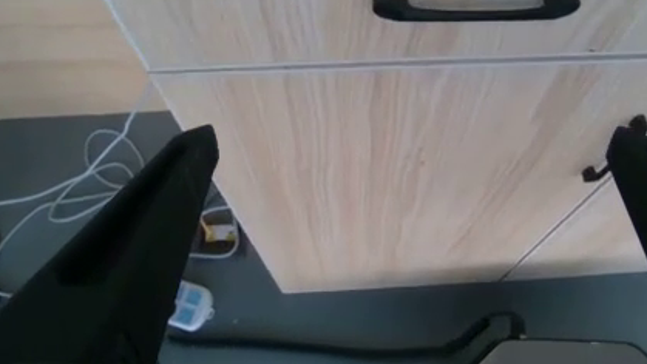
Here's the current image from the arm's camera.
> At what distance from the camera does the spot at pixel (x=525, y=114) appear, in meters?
It's roughly 0.43 m from the lens.
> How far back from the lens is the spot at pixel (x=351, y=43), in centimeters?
I'd say 35 cm.
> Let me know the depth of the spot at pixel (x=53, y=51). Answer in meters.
It's roughly 1.03 m from the lens.
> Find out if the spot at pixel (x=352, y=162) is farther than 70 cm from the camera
No.
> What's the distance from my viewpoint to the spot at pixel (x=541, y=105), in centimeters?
42 cm or so.
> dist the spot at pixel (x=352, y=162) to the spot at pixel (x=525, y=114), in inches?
Around 7 in, point to point.
